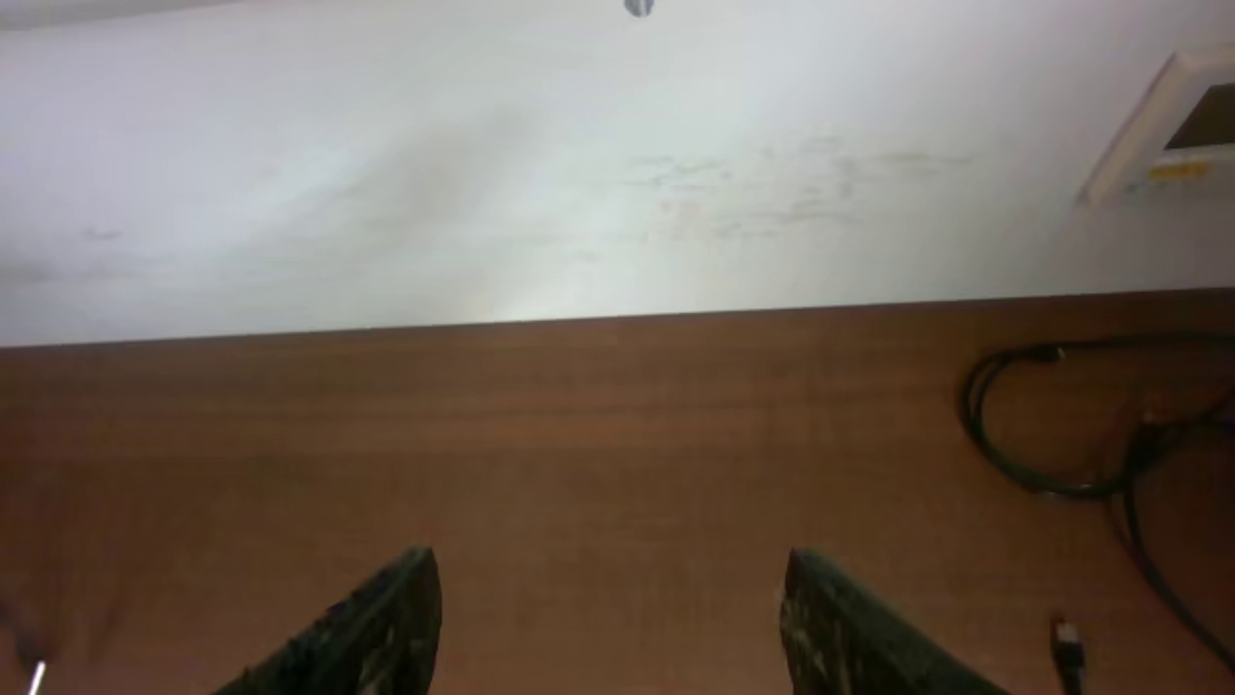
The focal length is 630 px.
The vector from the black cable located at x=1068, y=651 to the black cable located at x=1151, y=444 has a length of 20.1 centimeters.
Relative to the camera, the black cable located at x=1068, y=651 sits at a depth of 44.9 centimeters.
